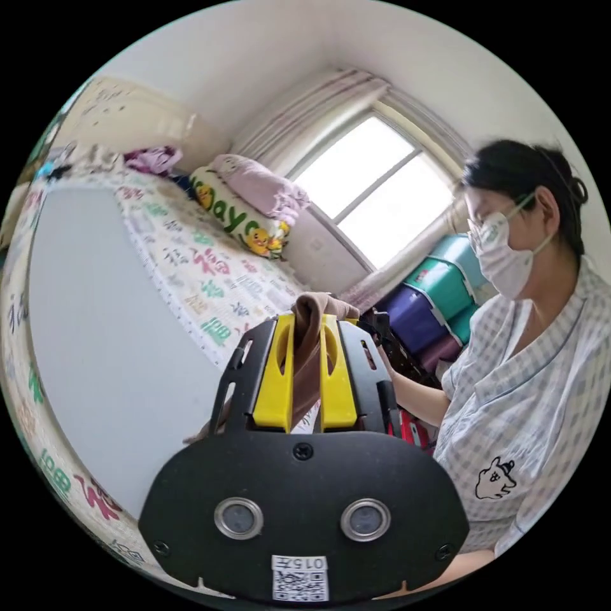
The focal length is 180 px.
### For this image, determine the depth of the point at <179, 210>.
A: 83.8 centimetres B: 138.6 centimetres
A

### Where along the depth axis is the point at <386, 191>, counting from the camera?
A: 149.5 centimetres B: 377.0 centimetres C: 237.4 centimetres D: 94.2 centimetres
A

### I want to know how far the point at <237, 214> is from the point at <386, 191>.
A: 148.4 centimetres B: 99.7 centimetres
A

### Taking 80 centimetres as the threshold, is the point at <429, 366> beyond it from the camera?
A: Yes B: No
A

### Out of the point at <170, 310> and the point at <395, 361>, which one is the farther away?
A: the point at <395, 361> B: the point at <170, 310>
A

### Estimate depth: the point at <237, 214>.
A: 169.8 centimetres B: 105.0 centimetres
B

